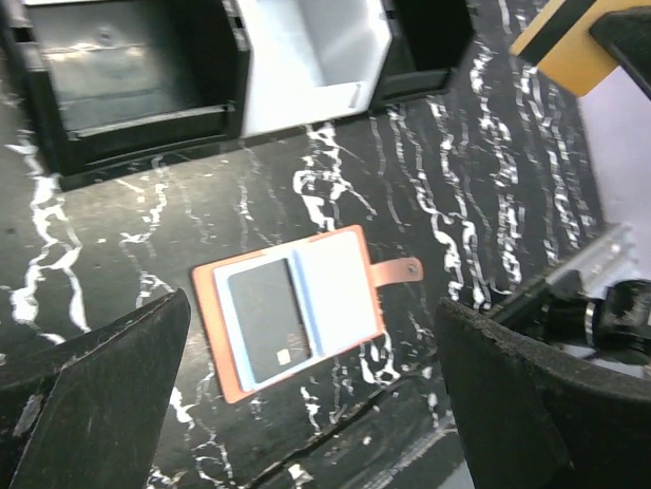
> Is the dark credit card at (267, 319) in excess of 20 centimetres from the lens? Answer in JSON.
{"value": true}
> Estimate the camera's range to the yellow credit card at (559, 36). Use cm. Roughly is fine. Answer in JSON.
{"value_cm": 23}
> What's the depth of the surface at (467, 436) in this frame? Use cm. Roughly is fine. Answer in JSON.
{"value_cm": 11}
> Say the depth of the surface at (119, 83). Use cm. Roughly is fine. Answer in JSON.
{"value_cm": 27}
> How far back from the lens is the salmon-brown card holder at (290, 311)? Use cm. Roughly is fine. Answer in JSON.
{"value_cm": 33}
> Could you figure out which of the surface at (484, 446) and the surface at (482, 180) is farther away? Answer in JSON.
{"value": "surface at (482, 180)"}
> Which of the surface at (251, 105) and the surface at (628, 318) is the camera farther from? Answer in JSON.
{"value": "surface at (628, 318)"}
